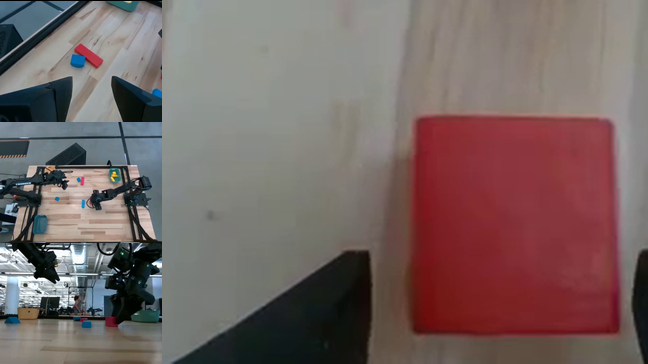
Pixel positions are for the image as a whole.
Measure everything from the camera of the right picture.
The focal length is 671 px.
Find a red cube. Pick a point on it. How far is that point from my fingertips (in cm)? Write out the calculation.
Where the fingertips would meet: pixel (510, 284), depth: about 10.9 cm
Red cube: pixel (516, 224), depth: about 9.4 cm
Forward = object depth - fingertip depth = 9.4 - 10.9 = -1.5 cm
Right of the fingertips: about -0.1 cm
Down from the fingertips: about -1.1 cm
Straight-line distance = sqrt(forward^2 + right^2 + down^2) = sqrt((-1.5)^2 + (-0.1)^2 + (-1.1)^2) = 1.9 cm
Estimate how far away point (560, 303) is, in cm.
9.3
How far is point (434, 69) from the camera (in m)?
0.126
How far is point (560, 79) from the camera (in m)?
0.127
